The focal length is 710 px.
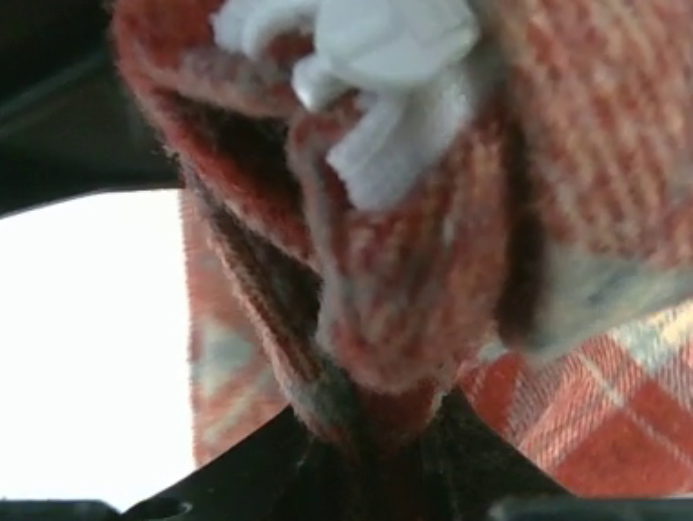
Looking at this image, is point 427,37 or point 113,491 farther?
point 113,491

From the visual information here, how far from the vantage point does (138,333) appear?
0.210 m

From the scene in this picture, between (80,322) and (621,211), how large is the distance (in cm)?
17.2

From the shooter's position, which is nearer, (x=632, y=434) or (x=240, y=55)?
(x=240, y=55)

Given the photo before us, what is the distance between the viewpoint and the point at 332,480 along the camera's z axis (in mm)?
94

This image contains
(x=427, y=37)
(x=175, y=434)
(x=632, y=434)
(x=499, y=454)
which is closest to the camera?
(x=427, y=37)

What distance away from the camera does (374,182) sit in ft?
0.227

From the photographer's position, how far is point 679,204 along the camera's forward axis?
7.5cm

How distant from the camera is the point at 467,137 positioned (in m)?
0.068

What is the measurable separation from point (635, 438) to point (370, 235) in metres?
0.136

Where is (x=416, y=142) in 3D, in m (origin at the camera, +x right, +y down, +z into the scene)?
(0.007, -0.011, 0.068)

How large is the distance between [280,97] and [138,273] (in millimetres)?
142

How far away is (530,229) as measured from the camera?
73 mm

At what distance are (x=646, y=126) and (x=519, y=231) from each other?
1.7cm

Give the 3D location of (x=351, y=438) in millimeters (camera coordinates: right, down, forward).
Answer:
(1, 24, 95)

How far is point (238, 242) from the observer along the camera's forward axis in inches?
3.59

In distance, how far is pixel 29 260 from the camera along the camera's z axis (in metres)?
0.198

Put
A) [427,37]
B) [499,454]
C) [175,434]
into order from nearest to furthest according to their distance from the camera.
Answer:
[427,37]
[499,454]
[175,434]

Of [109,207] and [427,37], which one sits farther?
[109,207]

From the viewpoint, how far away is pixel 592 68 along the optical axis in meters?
0.068

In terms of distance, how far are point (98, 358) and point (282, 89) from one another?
0.164 metres

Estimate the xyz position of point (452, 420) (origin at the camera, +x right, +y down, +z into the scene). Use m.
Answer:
(0.016, 0.023, 0.102)
